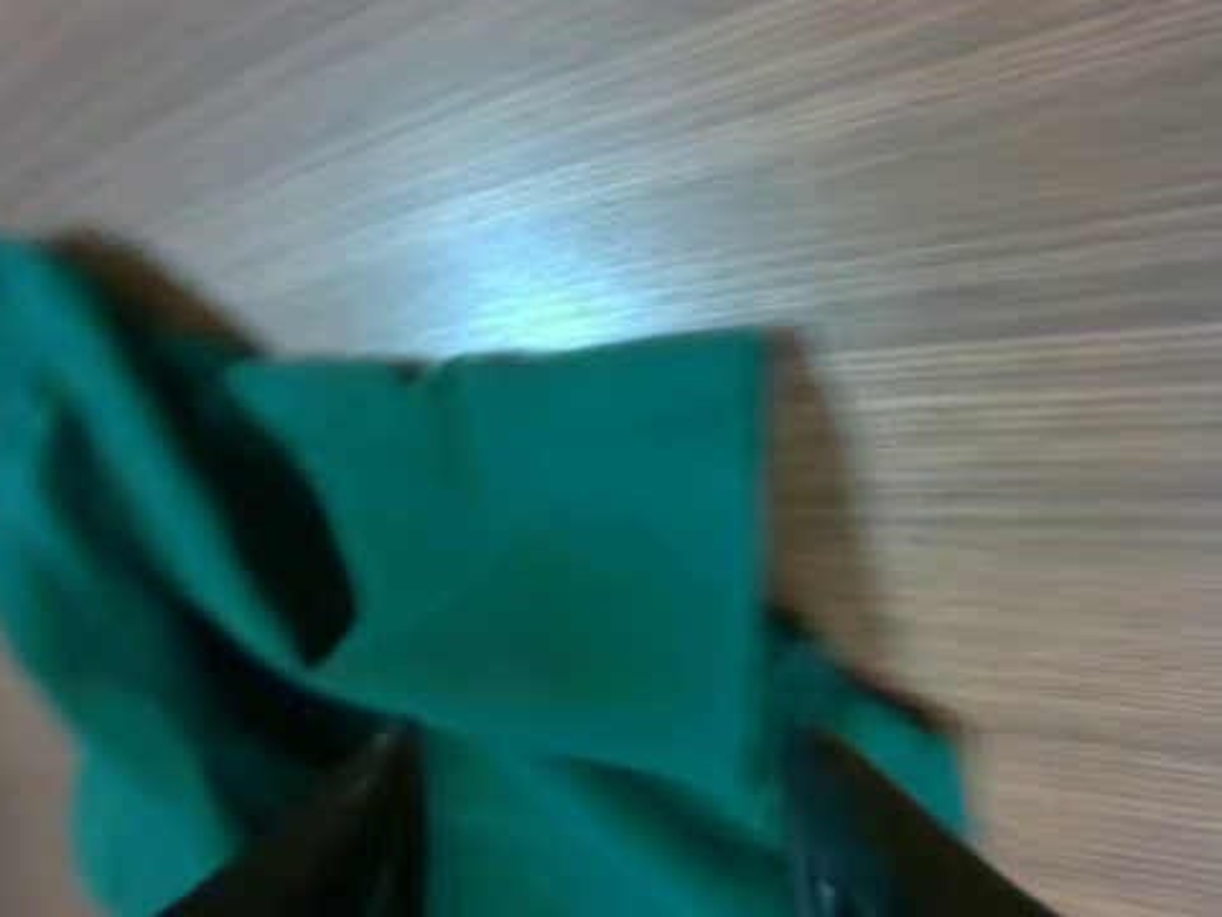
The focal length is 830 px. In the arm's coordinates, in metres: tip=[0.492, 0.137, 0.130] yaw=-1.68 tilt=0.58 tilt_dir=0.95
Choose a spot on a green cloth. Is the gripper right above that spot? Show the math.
Green cloth: at (306, 546)
Going straight down, the gripper lands at: (894, 520)
Gap right in the picture ≈ -0.205 m
Gap up in the picture ≈ -0.032 m
Picture right, in the arm's axes = (cos(yaw), sin(yaw)) = (cos(-1.68), sin(-1.68)) = (-0.109, -0.994)
Picture up, in the arm's axes = (-sin(yaw), cos(yaw)) = (0.994, -0.109)
Move = gap right · picture right + gap up · picture up = -0.205 · (-0.109, -0.994) + (-0.032) · (0.994, -0.109) = (-0.009, 0.207) m
Target = tip + move = (0.492, 0.137) + (-0.009, 0.207) = (0.483, 0.344) m
Length of the move = √((-0.009)² + 0.207²) = 0.207 m
Lined up (within 0.02 m)? 0.207 ≥ 0.02, so no
